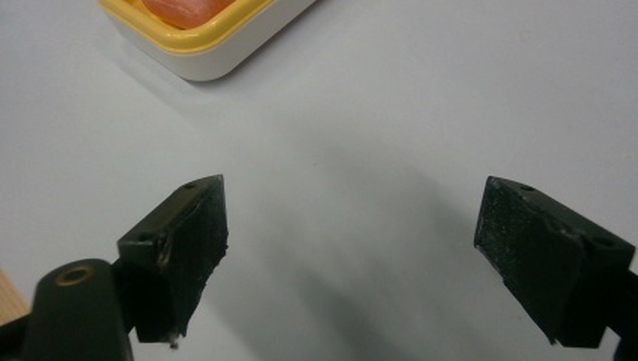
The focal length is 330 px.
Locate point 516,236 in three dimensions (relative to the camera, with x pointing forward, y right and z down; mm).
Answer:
(79, 48, 14)

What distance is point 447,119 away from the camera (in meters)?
0.17

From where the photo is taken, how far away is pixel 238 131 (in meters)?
0.18

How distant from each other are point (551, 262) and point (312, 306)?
91 millimetres

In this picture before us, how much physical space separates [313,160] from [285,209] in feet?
0.10

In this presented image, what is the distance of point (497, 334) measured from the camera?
0.415ft

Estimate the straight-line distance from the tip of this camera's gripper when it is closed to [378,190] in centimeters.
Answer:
4.9

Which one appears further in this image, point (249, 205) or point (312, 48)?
point (312, 48)

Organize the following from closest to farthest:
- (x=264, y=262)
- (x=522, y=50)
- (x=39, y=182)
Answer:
(x=264, y=262)
(x=39, y=182)
(x=522, y=50)

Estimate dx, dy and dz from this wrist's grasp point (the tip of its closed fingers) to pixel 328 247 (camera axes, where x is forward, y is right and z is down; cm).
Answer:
(3.3, -0.4, 2.3)

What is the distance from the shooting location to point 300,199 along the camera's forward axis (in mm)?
156

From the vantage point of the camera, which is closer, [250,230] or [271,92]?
[250,230]

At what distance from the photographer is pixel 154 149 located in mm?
173

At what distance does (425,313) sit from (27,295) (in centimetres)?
16.6

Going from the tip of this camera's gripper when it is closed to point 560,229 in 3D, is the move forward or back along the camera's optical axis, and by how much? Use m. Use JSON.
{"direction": "back", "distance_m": 0.045}

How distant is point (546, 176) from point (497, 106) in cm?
4.5

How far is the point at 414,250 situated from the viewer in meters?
0.14

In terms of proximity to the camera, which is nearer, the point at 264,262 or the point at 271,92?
the point at 264,262

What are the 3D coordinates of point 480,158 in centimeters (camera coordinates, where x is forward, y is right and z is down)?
(16.2, 8.0, -1.1)

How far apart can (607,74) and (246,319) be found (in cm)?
22.9

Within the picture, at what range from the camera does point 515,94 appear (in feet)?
0.59

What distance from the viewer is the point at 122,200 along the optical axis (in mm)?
161

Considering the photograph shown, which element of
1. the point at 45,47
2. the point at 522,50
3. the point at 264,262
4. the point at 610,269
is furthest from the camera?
the point at 45,47

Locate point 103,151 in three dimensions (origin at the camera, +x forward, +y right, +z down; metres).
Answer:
(0.175, -0.116, -0.016)

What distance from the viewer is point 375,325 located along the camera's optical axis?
130mm

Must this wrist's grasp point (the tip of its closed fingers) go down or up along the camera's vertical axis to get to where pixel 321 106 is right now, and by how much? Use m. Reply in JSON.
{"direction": "up", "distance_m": 0.047}

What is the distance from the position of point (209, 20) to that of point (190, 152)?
0.219 ft
